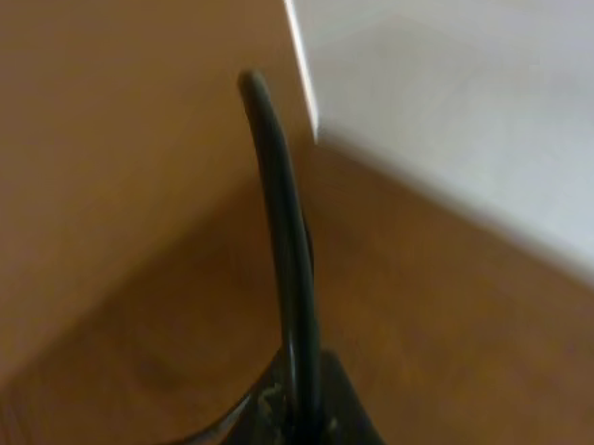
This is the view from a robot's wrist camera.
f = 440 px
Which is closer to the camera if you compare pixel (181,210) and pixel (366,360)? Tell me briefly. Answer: Pixel (366,360), by the look of it.
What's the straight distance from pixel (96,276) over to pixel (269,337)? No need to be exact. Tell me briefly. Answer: Somewhere around 147 mm.
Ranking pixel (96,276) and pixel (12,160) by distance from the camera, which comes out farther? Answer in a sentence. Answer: Pixel (96,276) lies farther out.
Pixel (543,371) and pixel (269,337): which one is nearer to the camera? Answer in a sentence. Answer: That's pixel (543,371).
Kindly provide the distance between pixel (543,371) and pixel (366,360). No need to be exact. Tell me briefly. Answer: Around 114 mm, point to point.
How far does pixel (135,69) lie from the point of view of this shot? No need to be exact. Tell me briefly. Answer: Roughly 299 mm from the viewpoint.
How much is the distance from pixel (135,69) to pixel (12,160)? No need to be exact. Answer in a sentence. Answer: The distance is about 96 mm.
